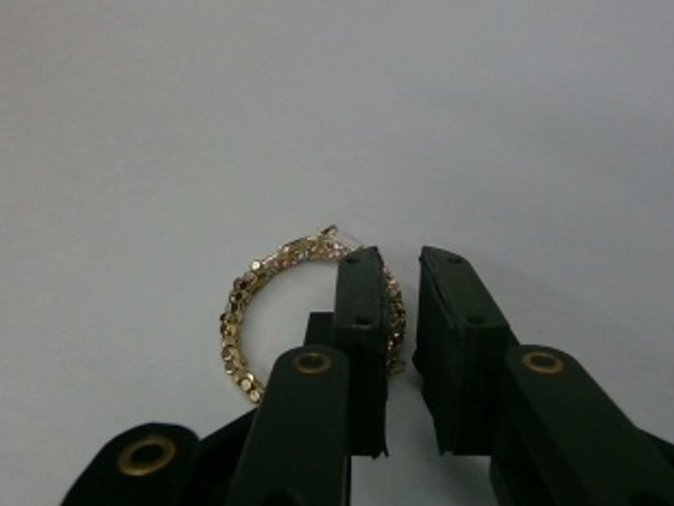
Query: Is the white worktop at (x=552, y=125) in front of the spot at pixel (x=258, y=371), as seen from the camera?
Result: No.
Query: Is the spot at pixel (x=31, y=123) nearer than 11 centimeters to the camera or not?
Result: No.
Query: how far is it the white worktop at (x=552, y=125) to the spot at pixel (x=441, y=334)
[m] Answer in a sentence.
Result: The Euclidean distance from the white worktop at (x=552, y=125) to the spot at pixel (x=441, y=334) measures 0.091 meters.
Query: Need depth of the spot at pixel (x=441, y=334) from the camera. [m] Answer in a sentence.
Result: Measured from the camera, the spot at pixel (x=441, y=334) is 0.081 meters away.
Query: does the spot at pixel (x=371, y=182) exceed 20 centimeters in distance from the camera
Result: No.
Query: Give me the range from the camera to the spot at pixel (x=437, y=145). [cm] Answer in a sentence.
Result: The spot at pixel (x=437, y=145) lies at roughly 14.2 centimeters from the camera.
